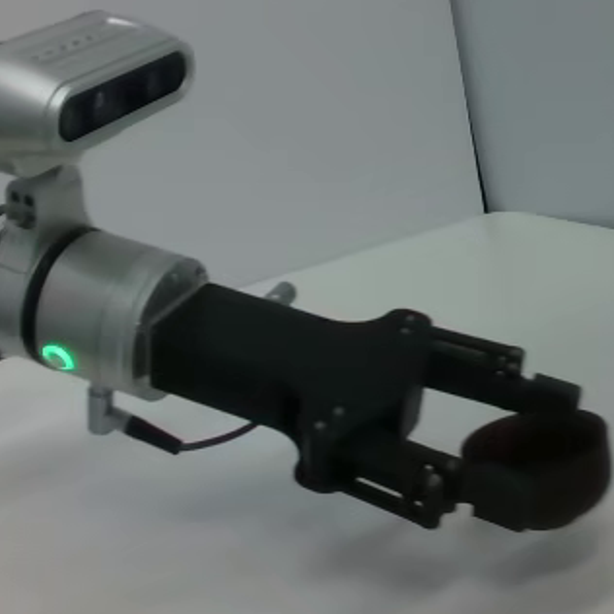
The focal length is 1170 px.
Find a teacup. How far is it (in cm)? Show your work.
Pixel: (543, 478)
Edge pixels: (461, 476), (611, 466)
Apparent size = √((611 - 461)² + (476 - 466)²) = 150 px
Physical size ≈ 5.3 cm
Depth = focal length · physical size / apparent size = 1170 · 5.3 / 150 = 41.3 cm
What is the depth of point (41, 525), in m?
0.534
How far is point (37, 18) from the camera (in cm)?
79.5
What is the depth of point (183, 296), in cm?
43.1
